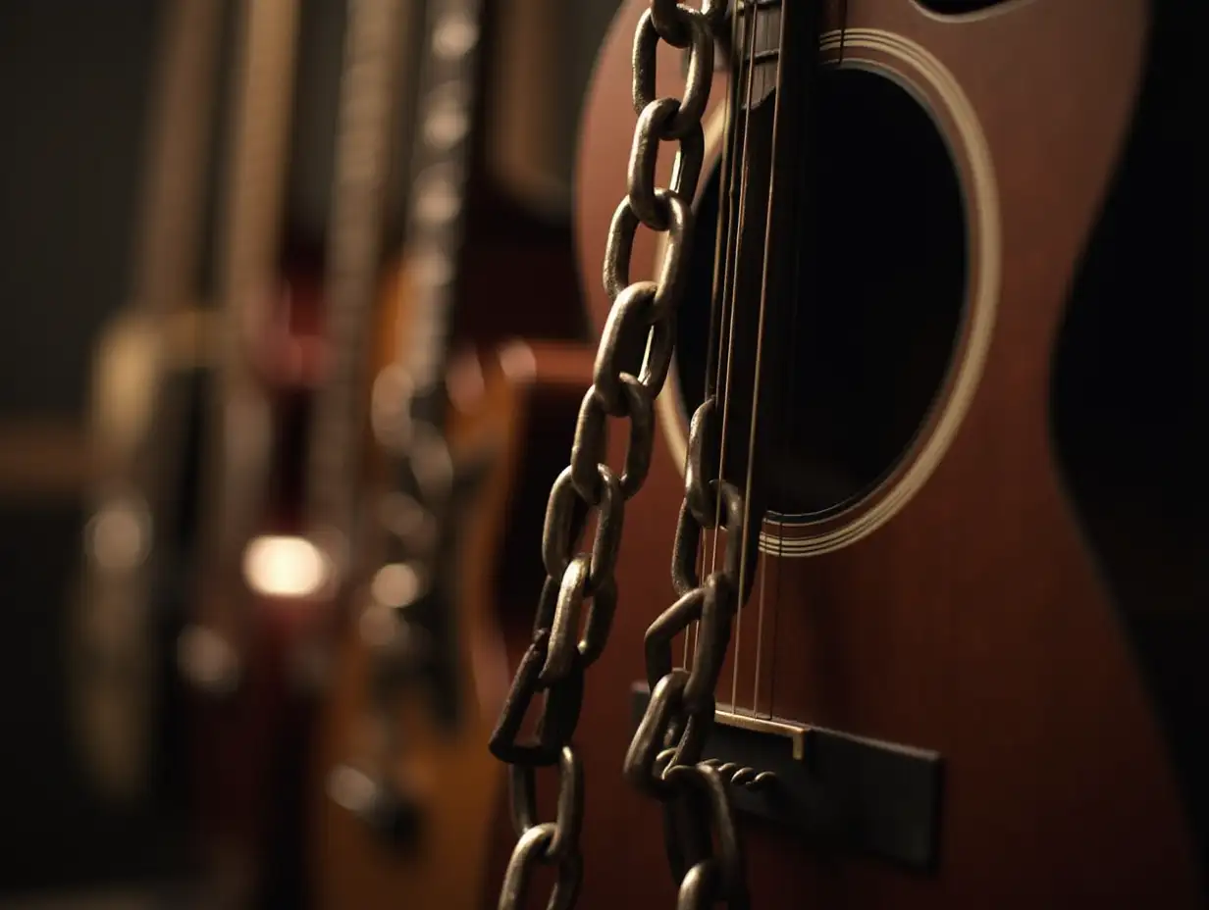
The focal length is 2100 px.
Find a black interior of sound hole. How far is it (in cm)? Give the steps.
Location: (855, 294)
Edges: (812, 511), (895, 83)
Size in the image = sqrt((895 - 812)^2 + (511 - 83)^2) = 436 px
Actual size ≈ 10.2 cm
Depth = focal length * actual size / size in the image = 2100 * 10.2 / 436 = 49.1 cm
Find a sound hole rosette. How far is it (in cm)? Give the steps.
Location: (973, 308)
Edges: (839, 547), (937, 62)
Size in the image = sqrt((937 - 839)^2 + (547 - 62)^2) = 495 px
Actual size ≈ 10.4 cm
Depth = focal length * actual size / size in the image = 2100 * 10.4 / 495 = 44.1 cm
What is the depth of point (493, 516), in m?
0.64
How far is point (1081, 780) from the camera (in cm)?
41.0
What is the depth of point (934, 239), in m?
0.49
